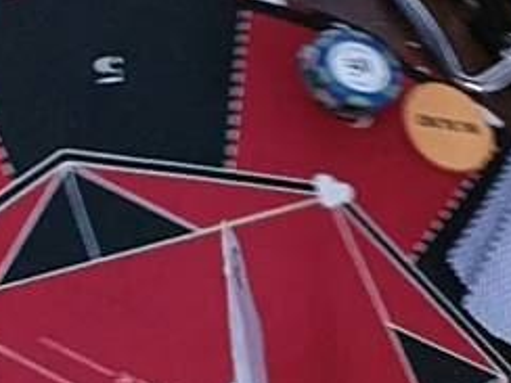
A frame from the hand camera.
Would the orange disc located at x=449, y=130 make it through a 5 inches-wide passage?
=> yes
